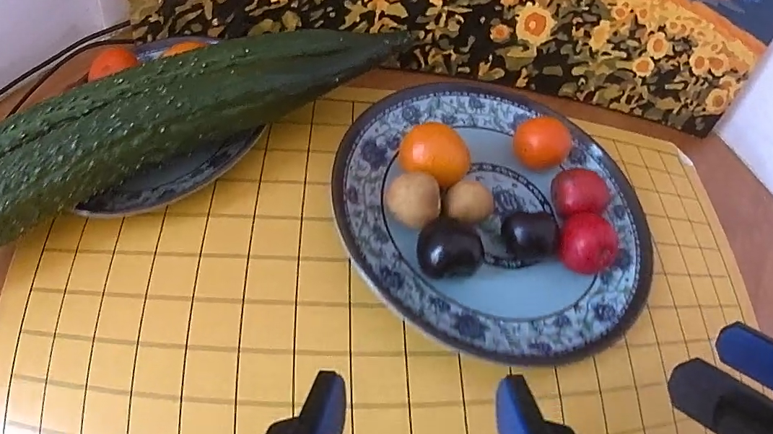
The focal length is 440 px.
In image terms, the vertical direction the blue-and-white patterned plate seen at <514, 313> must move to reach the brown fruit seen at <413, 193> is up.
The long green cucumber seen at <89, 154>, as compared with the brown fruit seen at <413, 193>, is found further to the left in the image.
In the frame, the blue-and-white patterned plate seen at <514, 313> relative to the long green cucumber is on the right.
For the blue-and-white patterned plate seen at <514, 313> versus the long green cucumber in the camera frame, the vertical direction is down.
